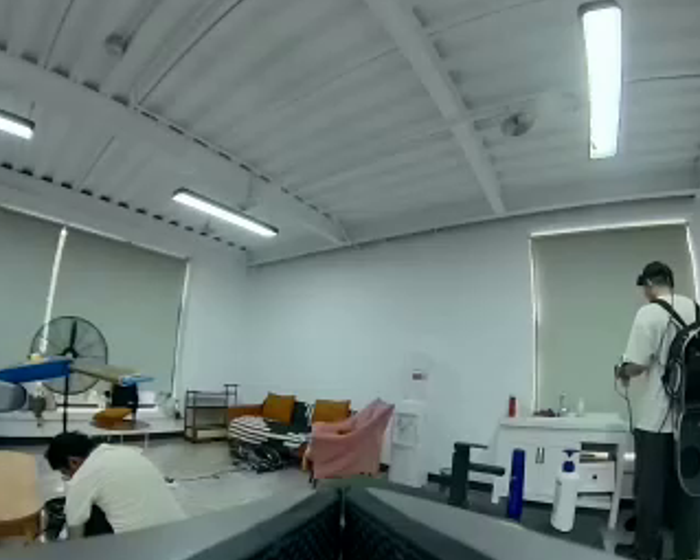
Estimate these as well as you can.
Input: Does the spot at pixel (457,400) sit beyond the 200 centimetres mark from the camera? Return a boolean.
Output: True
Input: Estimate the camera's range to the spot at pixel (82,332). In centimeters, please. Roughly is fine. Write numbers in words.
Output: Two hundred fifty-nine centimetres
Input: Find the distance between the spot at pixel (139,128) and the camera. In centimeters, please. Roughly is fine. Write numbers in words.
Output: Two hundred eight centimetres
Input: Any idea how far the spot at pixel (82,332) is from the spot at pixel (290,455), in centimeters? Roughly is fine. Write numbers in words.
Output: Two hundred forty-two centimetres
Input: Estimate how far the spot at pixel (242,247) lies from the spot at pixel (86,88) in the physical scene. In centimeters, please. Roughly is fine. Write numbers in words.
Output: Three hundred thirteen centimetres
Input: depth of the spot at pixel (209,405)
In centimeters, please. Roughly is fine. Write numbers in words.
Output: Four hundred two centimetres
